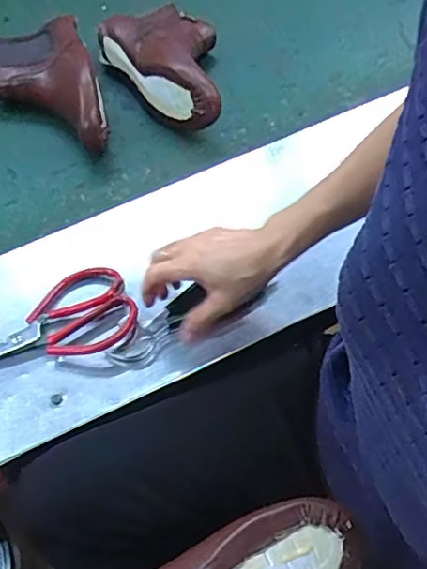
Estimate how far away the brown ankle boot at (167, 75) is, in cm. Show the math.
Edges: (169, 3), (169, 127)
Actual size ≈ 17.1 cm
Size in pixels = 127 - 3 = 124 px
Focal length ≈ 550 px
Depth = focal length * actual size / size in pixels = 550 * 17.1 / 124 = 75.8 cm
